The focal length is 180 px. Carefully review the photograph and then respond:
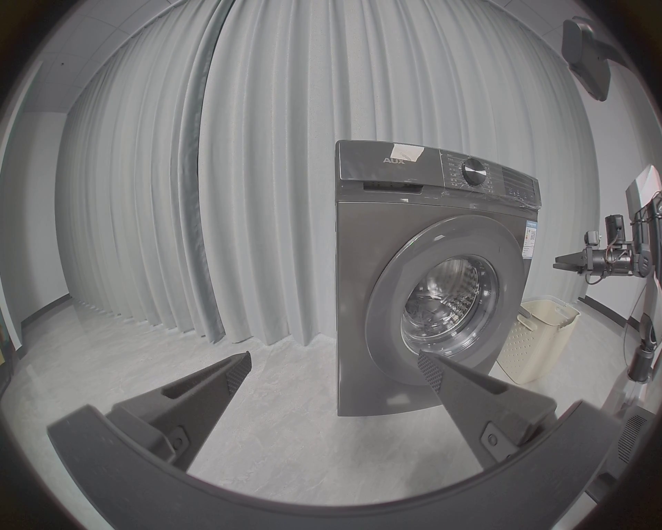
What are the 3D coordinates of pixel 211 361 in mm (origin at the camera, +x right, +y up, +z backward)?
(-625, -512, -775)

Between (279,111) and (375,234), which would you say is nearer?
(375,234)

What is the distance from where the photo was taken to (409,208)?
12.87 inches

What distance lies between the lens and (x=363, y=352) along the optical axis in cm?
42.7

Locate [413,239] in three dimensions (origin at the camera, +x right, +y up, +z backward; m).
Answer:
(0.170, 0.051, -0.344)

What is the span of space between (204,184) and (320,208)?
54.7 centimetres

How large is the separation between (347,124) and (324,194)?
34.3cm

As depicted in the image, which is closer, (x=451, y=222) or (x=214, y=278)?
(x=451, y=222)

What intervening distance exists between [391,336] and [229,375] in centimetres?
37.4

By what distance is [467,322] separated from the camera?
18.38 inches

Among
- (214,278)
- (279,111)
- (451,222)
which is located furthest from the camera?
(214,278)

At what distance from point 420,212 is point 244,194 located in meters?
0.69

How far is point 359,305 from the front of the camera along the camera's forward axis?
0.39 meters

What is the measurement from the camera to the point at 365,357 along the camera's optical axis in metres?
0.43

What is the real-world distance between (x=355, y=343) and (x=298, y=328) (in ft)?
1.86

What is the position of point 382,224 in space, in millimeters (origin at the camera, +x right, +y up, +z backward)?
(104, 78, -340)

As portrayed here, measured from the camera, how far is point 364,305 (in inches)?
15.33

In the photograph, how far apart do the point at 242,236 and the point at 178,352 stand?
808 millimetres

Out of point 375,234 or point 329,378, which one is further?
point 329,378

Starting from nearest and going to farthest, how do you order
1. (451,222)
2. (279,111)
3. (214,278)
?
(451,222), (279,111), (214,278)

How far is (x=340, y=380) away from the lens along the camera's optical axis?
0.46 meters

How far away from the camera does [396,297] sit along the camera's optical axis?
0.35 meters

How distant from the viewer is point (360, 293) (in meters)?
0.38
